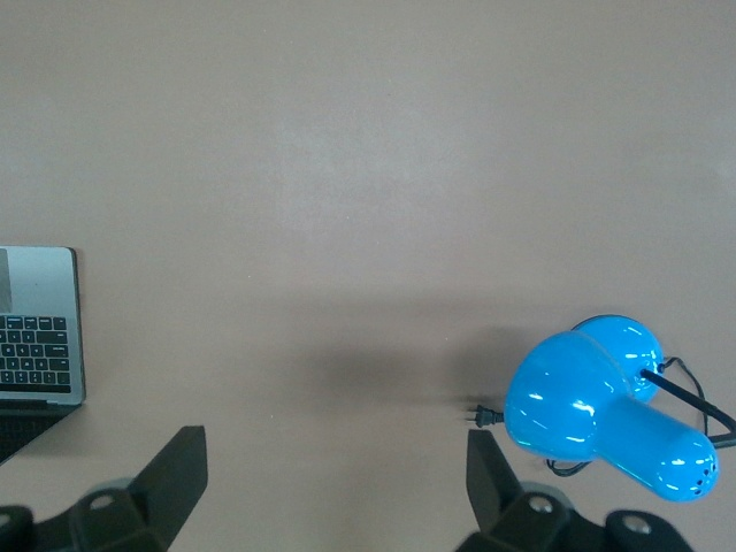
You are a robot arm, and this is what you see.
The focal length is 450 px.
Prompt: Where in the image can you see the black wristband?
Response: black wristband not visible

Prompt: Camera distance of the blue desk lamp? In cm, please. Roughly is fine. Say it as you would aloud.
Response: thirty-three centimetres

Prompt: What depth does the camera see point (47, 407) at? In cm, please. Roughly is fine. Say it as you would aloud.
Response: fifty-nine centimetres

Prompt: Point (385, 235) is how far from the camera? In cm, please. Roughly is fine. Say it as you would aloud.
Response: fifty-seven centimetres

